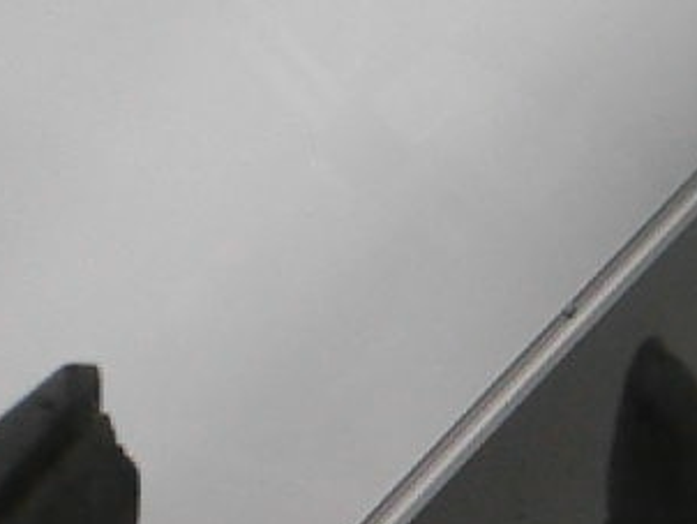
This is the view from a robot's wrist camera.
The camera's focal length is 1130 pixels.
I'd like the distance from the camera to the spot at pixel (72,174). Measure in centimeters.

34.1 cm

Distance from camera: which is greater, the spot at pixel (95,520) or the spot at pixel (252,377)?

the spot at pixel (252,377)

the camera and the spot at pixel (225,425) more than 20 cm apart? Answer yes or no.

yes

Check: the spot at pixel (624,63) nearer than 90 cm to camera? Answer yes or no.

yes

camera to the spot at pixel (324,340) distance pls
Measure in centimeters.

40.6 cm

